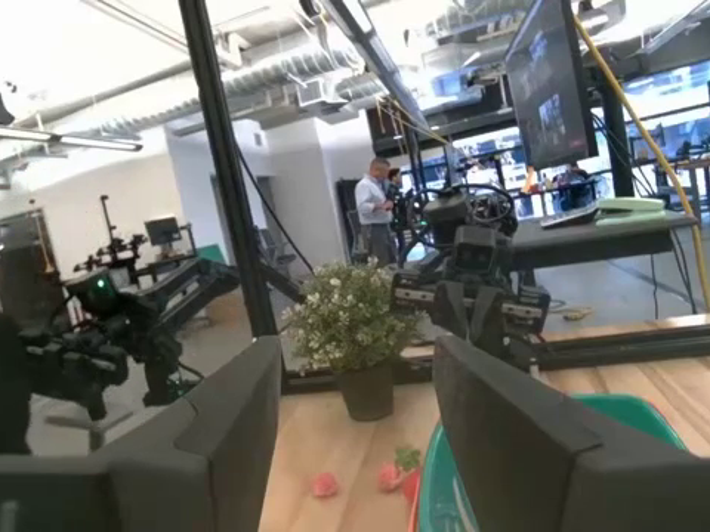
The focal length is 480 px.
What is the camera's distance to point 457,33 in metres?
4.503

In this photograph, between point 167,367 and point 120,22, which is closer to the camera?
point 167,367

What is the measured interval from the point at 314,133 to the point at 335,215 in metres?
0.870

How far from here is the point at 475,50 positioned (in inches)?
190.18

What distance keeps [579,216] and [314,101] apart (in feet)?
13.626

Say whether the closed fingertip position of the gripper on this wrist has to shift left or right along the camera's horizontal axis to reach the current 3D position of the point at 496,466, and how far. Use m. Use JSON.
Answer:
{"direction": "right", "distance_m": 0.021}

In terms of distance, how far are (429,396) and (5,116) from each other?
4.652 metres

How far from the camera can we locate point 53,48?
347.5cm

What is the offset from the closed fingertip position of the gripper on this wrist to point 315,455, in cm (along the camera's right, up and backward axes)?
(-5.2, -21.7, -48.3)

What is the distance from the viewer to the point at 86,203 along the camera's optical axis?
15.059 feet

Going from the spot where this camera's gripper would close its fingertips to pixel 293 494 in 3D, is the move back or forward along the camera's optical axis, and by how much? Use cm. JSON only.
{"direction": "forward", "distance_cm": 40.6}

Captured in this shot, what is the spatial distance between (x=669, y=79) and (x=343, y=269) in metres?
5.389

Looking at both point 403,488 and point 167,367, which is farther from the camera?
point 167,367

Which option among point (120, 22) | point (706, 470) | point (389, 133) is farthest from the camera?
point (389, 133)

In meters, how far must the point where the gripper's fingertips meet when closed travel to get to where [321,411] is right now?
0.650

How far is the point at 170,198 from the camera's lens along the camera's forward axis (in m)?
4.679

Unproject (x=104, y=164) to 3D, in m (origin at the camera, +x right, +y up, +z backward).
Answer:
(-2.504, 1.012, -4.604)

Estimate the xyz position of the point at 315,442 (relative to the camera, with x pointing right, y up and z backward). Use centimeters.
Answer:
(-5.3, -23.3, -62.8)

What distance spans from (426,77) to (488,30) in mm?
724

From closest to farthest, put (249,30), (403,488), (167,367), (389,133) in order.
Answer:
(403,488)
(167,367)
(249,30)
(389,133)

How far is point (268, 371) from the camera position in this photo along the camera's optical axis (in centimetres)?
8.5

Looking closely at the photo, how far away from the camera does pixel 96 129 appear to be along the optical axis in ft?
14.270

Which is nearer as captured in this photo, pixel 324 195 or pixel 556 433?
pixel 556 433

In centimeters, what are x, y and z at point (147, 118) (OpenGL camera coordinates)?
(-199.8, 141.4, -446.5)

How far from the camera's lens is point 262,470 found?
0.273 ft

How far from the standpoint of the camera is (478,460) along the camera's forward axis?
8.6cm

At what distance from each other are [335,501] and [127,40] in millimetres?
4197
